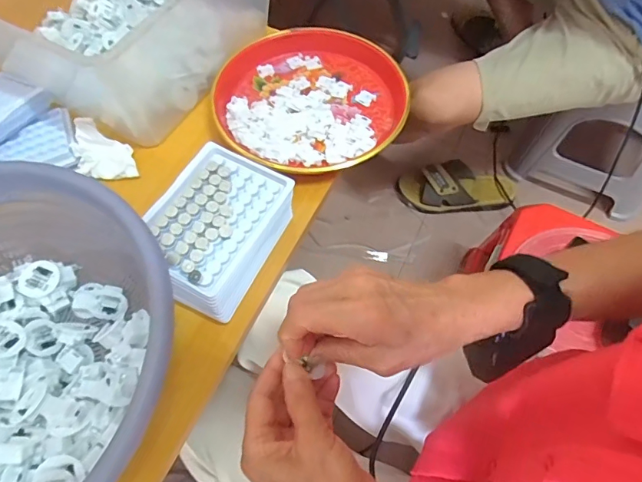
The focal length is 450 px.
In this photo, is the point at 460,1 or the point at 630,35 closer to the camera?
the point at 630,35

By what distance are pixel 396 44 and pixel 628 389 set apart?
47.05 inches

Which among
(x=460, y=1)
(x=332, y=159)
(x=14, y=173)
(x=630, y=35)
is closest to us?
(x=14, y=173)

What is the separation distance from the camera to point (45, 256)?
1.350ft

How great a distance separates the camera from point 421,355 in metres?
0.286

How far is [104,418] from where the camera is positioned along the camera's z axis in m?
0.330

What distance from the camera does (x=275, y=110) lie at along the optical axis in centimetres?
51.8

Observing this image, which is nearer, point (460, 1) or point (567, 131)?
point (567, 131)

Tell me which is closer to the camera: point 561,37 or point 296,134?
point 296,134

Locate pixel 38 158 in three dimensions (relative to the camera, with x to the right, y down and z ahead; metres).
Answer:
(-0.304, -0.089, 0.481)

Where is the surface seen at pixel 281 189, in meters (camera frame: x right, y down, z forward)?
(-0.036, -0.047, 0.410)

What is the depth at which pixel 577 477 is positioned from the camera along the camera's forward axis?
0.631 feet

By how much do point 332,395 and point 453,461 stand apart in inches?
4.50

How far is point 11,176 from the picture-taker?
35.0 cm

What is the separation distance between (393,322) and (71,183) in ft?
0.871

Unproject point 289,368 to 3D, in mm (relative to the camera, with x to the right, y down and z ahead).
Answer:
(-21, 84, 295)

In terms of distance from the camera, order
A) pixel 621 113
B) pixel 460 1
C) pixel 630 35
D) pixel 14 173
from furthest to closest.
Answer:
pixel 460 1 → pixel 621 113 → pixel 630 35 → pixel 14 173

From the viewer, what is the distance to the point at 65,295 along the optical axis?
39.7 cm

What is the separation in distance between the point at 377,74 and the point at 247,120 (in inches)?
6.78

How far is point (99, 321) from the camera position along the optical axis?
0.402m

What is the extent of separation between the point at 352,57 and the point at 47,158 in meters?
0.375

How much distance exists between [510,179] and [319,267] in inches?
20.19

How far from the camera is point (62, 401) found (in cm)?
33.4
